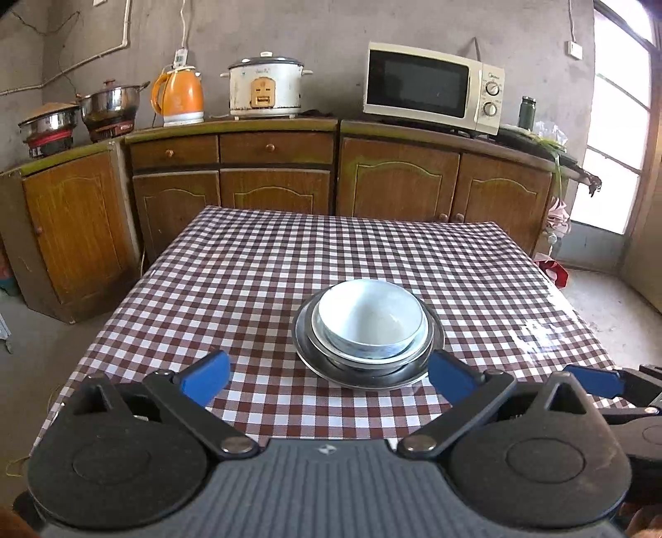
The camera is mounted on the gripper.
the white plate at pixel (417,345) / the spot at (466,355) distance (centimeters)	11
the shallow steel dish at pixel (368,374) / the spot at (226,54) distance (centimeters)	145
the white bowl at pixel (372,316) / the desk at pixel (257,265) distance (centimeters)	29
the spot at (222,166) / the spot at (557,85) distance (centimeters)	162
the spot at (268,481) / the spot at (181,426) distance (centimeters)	3
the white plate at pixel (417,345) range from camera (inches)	14
